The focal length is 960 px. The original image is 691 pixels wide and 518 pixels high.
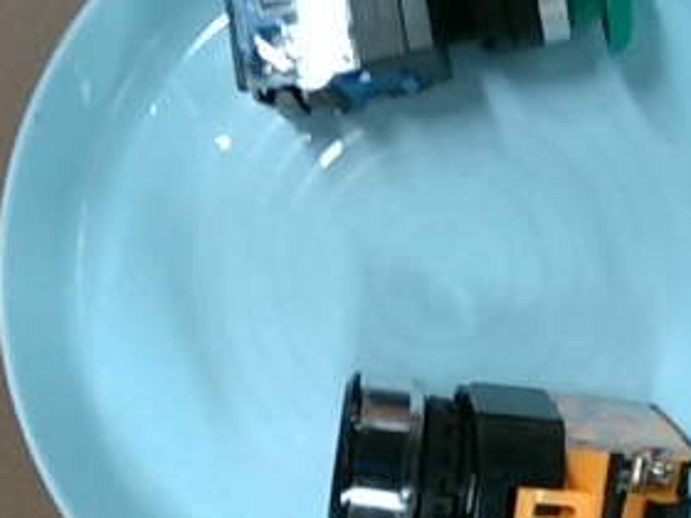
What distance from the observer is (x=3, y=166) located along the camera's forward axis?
0.754ft

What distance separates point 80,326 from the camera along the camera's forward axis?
22.0 centimetres

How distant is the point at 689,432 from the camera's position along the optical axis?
197 mm

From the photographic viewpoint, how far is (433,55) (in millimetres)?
185

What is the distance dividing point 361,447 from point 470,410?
23 mm

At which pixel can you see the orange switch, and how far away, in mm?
(512, 489), 169 mm

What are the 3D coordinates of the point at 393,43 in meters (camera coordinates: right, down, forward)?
(0.009, -0.041, 0.181)

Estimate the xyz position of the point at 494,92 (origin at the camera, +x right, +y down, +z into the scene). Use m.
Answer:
(0.033, -0.036, 0.206)

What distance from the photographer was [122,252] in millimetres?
220

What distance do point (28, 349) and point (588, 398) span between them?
118 mm

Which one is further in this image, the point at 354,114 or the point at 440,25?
the point at 354,114

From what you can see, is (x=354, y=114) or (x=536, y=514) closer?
(x=536, y=514)

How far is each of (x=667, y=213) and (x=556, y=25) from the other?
0.048 meters

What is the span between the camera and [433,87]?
20.9 centimetres

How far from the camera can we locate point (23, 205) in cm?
21.0

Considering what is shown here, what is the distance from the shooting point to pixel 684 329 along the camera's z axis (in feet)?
0.650

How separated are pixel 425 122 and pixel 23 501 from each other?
0.414 feet
